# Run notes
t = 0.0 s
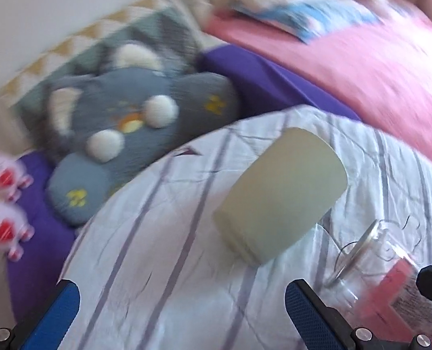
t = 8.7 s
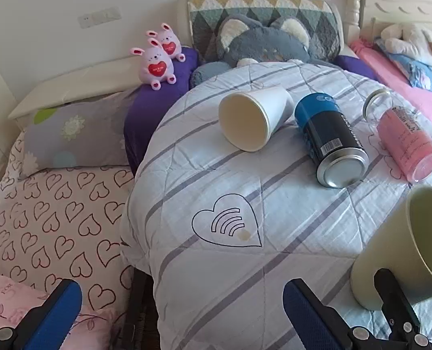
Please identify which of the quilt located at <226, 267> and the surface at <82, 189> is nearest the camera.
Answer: the quilt located at <226, 267>
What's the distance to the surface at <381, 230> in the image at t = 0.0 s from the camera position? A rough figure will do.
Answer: 15 centimetres
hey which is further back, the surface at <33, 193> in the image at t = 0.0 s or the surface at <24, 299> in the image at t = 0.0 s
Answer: the surface at <33, 193> in the image at t = 0.0 s
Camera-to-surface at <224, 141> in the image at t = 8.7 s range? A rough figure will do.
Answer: 33 centimetres
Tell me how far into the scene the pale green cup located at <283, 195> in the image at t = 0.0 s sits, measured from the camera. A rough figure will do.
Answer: 18 centimetres
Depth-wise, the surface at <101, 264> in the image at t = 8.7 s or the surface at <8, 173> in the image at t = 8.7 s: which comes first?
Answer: the surface at <101, 264> in the image at t = 8.7 s
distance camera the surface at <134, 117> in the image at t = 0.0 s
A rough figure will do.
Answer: 67 centimetres
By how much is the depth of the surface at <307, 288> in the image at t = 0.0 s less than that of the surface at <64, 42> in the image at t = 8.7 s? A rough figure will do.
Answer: 108 centimetres
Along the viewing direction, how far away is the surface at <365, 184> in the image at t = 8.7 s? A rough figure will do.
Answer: 27 centimetres
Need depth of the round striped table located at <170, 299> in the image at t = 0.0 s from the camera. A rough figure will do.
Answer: 20 centimetres
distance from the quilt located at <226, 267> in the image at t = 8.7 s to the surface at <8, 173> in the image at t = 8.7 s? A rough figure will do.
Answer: 137 centimetres
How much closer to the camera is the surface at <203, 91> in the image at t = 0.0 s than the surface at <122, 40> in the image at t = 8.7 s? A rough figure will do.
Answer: 52 centimetres
